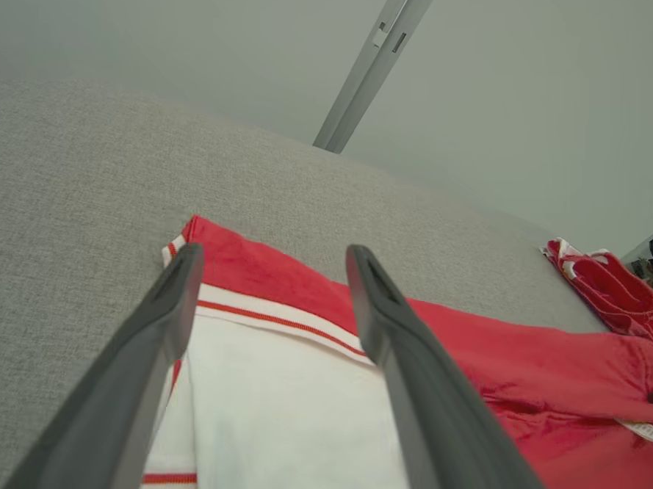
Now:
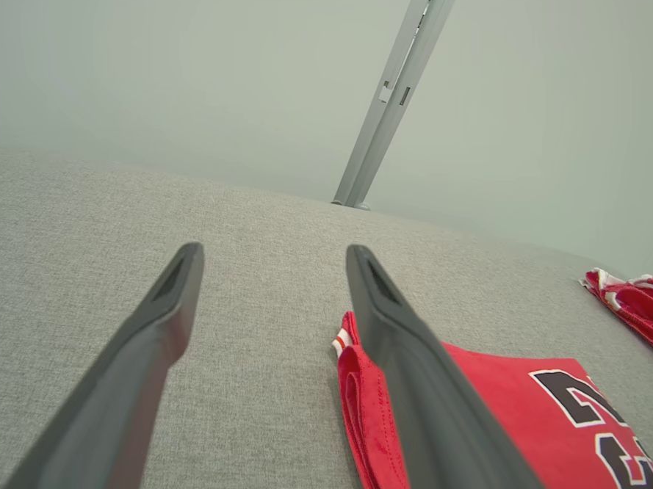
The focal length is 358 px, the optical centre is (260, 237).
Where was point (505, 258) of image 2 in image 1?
[475, 218]
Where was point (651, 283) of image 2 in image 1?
[606, 258]
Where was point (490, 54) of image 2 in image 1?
[492, 9]
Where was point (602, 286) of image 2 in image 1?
[561, 255]
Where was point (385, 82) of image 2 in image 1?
[381, 24]
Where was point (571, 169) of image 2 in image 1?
[547, 144]
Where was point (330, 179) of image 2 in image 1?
[315, 119]
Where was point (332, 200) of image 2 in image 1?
[313, 141]
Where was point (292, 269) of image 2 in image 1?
[265, 202]
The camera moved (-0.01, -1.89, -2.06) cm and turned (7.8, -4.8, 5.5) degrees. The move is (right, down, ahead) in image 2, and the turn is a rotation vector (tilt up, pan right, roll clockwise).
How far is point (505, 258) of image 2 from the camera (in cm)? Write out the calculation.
In image 1: (475, 218)
Lens distortion: small
Corrected for the turn = (475, 218) rotated by (-7.8, 4.8, -5.5) degrees = (517, 244)
Disparity in y = 244 - 258 = -14 px
Pixels from centre = 244 - 237 = 7 px
Depth = (focal length * move down - pixels from centre * move ahead) / disparity = (358 * (-1.89) - 7 * (-2.06)) / (-14) = (-676.62 - (-14.42)) / (-14) = -662.2 / (-14) = 47.3 cm
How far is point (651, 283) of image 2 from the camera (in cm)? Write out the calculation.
In image 1: (606, 258)
Lens distortion: too large to triangulate
Depth by eye: about 40.8 cm
